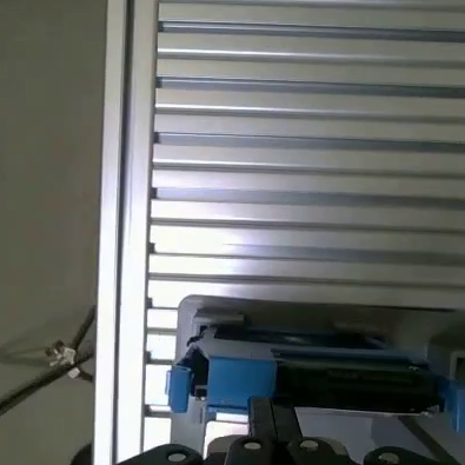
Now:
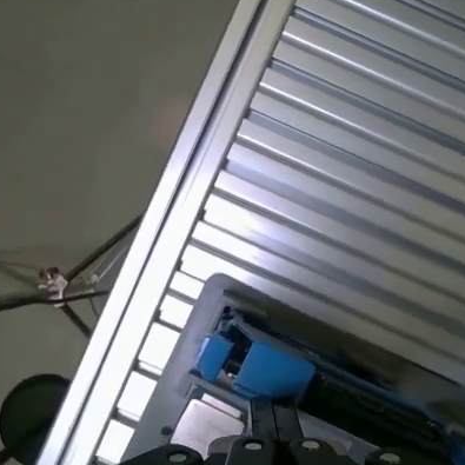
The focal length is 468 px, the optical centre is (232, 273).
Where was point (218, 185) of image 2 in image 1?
[155, 215]
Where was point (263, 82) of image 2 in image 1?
[158, 104]
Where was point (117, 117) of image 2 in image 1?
[61, 177]
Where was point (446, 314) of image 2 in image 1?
[418, 250]
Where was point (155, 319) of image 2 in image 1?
[147, 361]
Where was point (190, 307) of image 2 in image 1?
[173, 338]
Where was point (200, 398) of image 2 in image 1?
[215, 418]
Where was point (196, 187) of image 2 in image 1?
[135, 224]
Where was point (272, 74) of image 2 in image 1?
[165, 92]
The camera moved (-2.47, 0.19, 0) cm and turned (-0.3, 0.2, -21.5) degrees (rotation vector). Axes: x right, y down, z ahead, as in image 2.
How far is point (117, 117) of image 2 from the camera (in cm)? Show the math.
In image 1: (61, 177)
Lens distortion: small
With the camera's turn undone = (61, 177) rotated by (0.3, -0.2, 21.5) degrees = (107, 118)
Parallax in x = 107 - 117 = -10 px
Pixels from centre = 107 - 232 = -125 px
Depth = (focal length * move right - pixels from centre * move ahead) / parallax = (468 * (-2.47) - (-125) * 0) / (-10) = (-1155.96 - 0) / (-10) = -1155.96 / (-10) = 115.6 cm
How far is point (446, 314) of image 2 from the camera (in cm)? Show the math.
In image 1: (418, 250)
Lens distortion: small
With the camera's turn undone = (418, 250) rotated by (0.3, -0.2, 21.5) degrees = (412, 317)
Parallax in x = 412 - 446 = -34 px
Pixels from centre = 412 - 232 = 180 px
Depth = (focal length * move right - pixels from centre * move ahead) / parallax = (468 * (-2.47) - 180 * 0) / (-34) = (-1155.96 - 0) / (-34) = -1155.96 / (-34) = 34.0 cm
